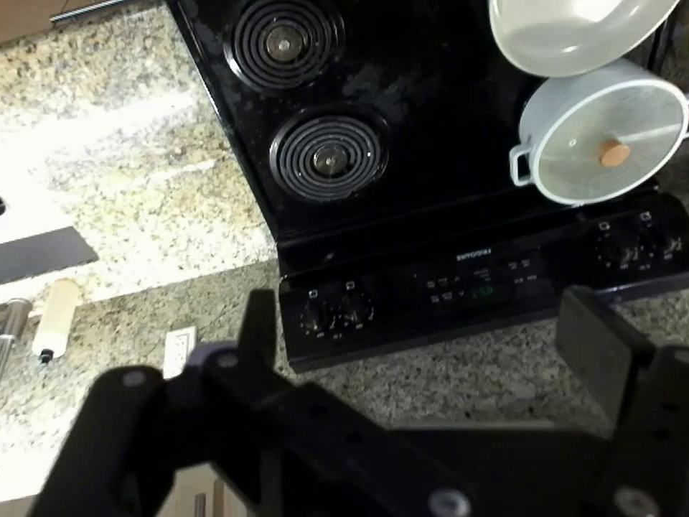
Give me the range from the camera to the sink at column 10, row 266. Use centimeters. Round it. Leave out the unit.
108
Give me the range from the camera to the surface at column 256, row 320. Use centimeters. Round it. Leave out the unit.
13
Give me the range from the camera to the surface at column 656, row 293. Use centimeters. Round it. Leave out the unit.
90
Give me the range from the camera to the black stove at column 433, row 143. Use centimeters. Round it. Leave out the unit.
97
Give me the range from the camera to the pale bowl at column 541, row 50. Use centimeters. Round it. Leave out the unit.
83
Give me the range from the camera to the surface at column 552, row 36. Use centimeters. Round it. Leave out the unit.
83
